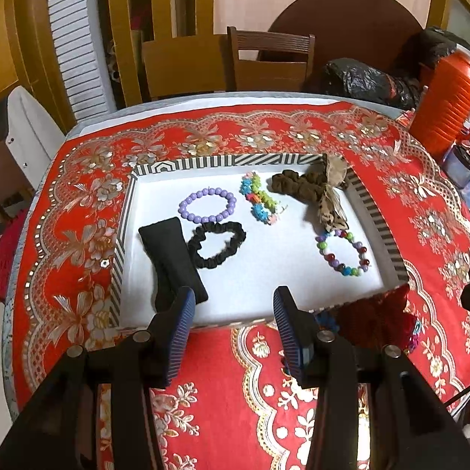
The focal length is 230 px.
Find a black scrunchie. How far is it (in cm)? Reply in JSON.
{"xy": [210, 263], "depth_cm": 25.2}
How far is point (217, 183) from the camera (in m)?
0.332
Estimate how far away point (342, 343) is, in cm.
7.0
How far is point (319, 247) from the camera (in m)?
0.278
